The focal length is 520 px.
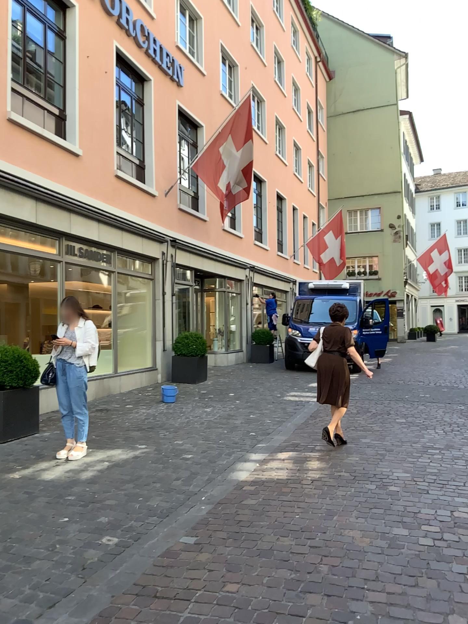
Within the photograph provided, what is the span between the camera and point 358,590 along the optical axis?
2604 mm

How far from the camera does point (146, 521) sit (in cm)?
358

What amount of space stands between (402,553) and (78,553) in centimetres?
190

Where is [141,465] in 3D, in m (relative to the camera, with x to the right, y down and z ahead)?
(-0.88, 1.46, 4.89)

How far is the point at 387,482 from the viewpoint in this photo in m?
4.22

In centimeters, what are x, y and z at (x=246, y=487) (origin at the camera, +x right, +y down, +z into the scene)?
(9, 144, 421)

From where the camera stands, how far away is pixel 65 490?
4.20 m

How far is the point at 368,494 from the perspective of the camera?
3945 mm

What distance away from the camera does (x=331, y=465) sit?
4715 millimetres

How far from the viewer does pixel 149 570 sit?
2885mm

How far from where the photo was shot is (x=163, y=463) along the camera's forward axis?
4.97m

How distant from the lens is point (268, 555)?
299 cm

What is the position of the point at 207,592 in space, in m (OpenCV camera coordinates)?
(-0.14, 1.42, 2.62)

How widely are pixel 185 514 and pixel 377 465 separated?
1.91 m
